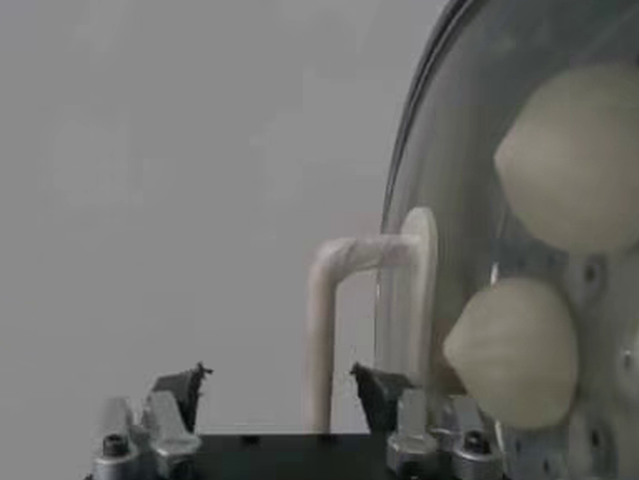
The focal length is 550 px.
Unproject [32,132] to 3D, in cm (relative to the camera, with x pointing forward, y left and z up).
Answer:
(51.7, 28.7, 10.7)

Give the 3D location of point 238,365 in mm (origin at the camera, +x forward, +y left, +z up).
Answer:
(532, 81, -124)

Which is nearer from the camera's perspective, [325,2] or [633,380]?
[633,380]

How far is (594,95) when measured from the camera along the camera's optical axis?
24.8 centimetres

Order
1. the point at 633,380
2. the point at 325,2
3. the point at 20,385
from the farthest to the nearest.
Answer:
the point at 325,2, the point at 20,385, the point at 633,380

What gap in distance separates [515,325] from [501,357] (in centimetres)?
1.7

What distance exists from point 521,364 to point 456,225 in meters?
0.082

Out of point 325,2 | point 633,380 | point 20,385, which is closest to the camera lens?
point 633,380

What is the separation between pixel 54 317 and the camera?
1.656 ft

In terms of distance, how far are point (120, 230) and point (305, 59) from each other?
25.8cm

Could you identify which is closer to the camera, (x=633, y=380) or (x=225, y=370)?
(x=633, y=380)

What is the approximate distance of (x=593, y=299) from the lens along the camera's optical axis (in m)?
0.271

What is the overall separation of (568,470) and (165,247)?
38.5cm

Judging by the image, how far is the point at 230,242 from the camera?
54.1 centimetres

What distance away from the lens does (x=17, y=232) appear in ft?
1.657

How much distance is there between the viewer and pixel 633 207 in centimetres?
22.9

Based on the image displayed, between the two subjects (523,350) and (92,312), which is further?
(92,312)

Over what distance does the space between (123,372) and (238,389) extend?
11.4 centimetres

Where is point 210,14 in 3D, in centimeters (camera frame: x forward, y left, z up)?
(56.2, 11.4, 23.3)

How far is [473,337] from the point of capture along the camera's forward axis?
29.3cm

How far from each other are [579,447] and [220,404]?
13.35 inches

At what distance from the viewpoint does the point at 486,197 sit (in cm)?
30.4

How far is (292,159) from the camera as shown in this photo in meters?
0.559
